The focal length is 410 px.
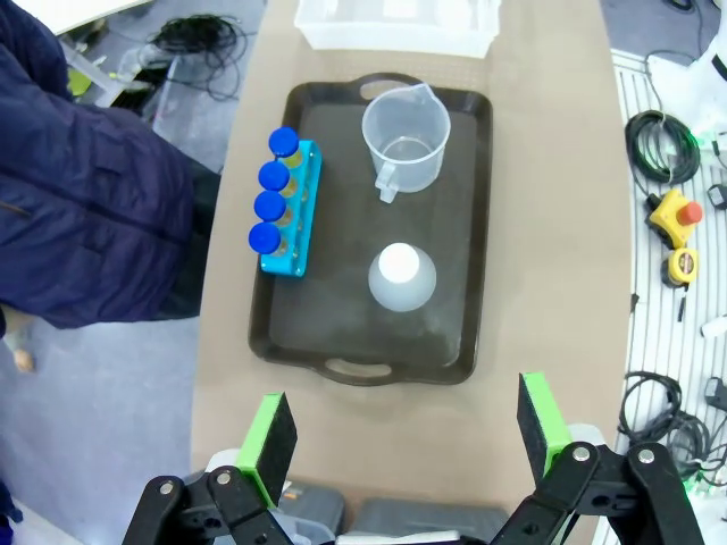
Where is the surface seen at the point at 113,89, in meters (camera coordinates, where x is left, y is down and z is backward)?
(1.121, -0.841, -1.449)

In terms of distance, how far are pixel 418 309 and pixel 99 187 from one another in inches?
18.11

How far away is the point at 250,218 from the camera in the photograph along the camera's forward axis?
560 millimetres

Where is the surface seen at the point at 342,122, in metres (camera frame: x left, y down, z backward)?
(0.033, -0.222, -0.556)

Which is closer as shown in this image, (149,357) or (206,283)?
(206,283)

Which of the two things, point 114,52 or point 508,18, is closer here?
point 508,18

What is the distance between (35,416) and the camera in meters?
1.566

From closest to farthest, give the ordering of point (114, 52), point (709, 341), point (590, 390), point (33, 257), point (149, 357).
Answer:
point (33, 257) → point (590, 390) → point (709, 341) → point (149, 357) → point (114, 52)

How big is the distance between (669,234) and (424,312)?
479mm

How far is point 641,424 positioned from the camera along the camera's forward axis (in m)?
0.582

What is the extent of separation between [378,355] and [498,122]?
363 millimetres

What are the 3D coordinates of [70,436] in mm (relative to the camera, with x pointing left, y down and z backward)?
(1428, 763, -1528)

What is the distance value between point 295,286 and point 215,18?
167.1 cm

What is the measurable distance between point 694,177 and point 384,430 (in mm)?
751

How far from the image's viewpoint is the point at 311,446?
1.692 feet

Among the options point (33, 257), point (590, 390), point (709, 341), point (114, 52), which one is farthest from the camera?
point (114, 52)

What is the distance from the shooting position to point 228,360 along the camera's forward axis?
0.541m

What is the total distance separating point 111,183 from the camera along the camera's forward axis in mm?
493

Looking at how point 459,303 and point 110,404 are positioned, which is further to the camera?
point 110,404

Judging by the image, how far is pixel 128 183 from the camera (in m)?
0.524

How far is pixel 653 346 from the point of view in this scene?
0.598m

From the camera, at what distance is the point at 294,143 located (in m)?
0.442

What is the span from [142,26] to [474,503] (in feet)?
8.076
